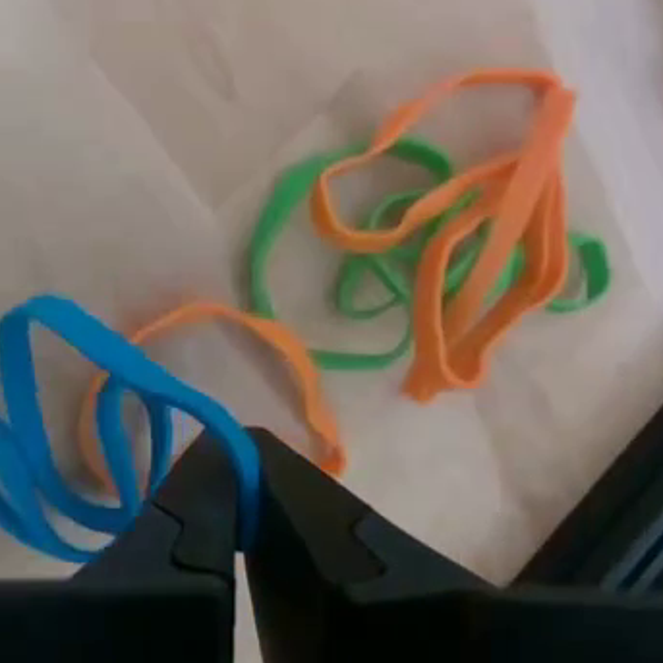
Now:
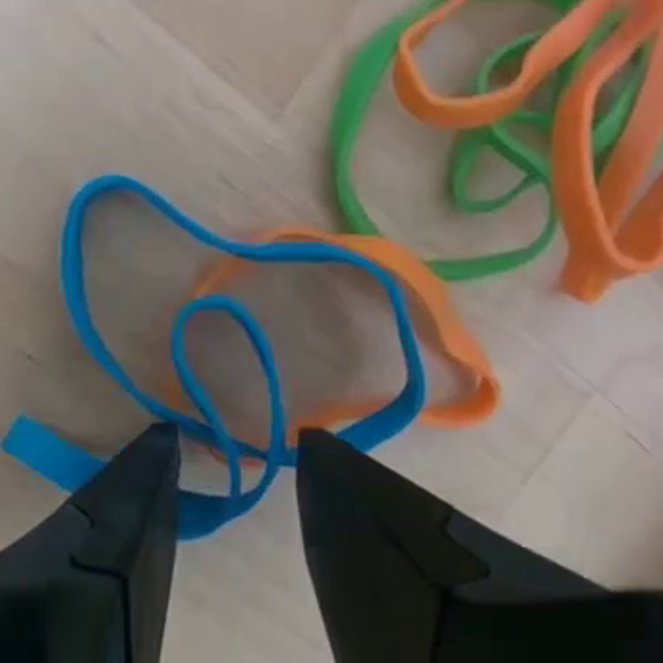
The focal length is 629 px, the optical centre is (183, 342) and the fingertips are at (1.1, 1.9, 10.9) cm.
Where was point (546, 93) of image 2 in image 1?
[417, 240]
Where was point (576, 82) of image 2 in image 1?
[439, 237]
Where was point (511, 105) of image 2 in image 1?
[391, 243]
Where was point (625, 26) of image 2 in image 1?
[476, 204]
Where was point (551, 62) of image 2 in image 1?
[424, 217]
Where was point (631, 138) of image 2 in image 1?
[469, 287]
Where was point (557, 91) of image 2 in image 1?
[425, 240]
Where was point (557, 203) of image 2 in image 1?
[413, 325]
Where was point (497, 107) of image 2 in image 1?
[381, 242]
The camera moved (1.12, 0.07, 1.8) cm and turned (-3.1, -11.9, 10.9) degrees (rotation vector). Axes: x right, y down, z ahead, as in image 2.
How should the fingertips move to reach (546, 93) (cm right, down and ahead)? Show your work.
In image 1: (417, 240)
Lens distortion: small
Corrected for the turn = (417, 240) rotated by (3.1, 11.9, -10.9) degrees = (553, 131)
Parallax in y = 131 - 93 = 38 px
Pixels from centre = 131 - 342 = -211 px
Depth = (focal length · move down - pixels from centre · move ahead) / parallax = (629 · 0.07 - (-211) · 1.8) / 38 = (44.03 - (-379.8)) / 38 = 423.83 / 38 = 11.2 cm
Right of the camera = (x - centre x) · depth / focal length = (546 - 183) · 11.2 / 629 = 6.5 cm
Down from the camera = (y - centre y) · depth / focal length = (93 - 342) · 11.2 / 629 = -4.4 cm
From the fingertips = (right, down, depth) - fingertips = (6.5, -4.4, 11.2) - (1.1, 1.9, 10.9) = (5.4, -6.3, 0.3) cm
Between the fingers? no
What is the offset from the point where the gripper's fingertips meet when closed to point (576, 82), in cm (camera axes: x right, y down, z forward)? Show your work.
In image 1: (439, 237)
Lens distortion: small
Corrected for the turn = (439, 237) rotated by (3.1, 11.9, -10.9) degrees = (579, 121)
Parallax in y = 121 - 82 = 39 px
Pixels from centre = 121 - 342 = -221 px
Depth = (focal length · move down - pixels from centre · move ahead) / parallax = (629 · 0.07 - (-221) · 1.8) / 39 = (44.03 - (-397.8)) / 39 = 441.83 / 39 = 11.3 cm
Right of the camera ≈ 7.2 cm
Down from the camera ≈ -4.8 cm
From the fingertips = (right, down, depth) - fingertips = (7.2, -4.8, 11.3) - (1.1, 1.9, 10.9) = (6.1, -6.7, 0.4) cm
Between the fingers? no
